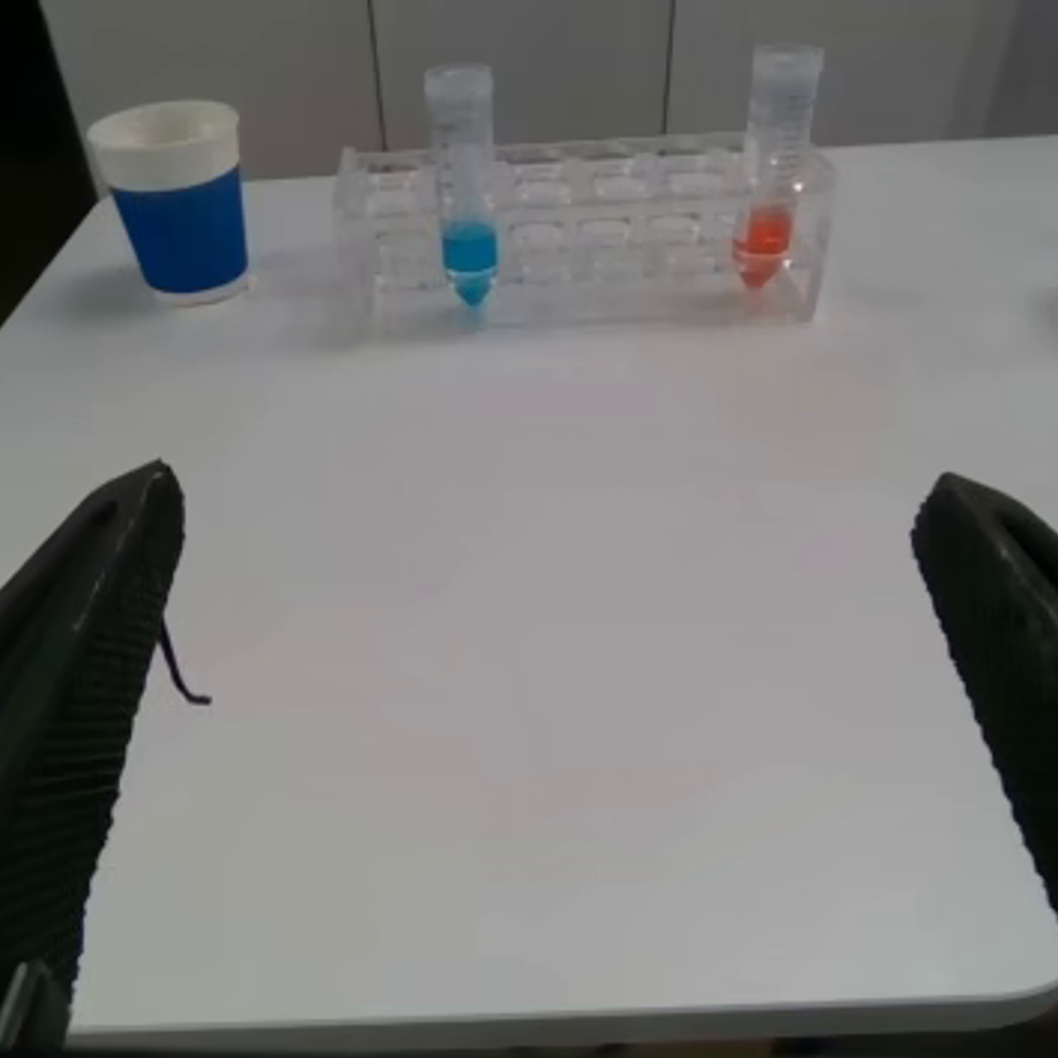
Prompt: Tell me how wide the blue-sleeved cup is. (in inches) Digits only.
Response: 2.5

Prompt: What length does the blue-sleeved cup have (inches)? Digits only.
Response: 4.2

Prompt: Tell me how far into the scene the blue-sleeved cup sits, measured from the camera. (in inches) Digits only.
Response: 20.6

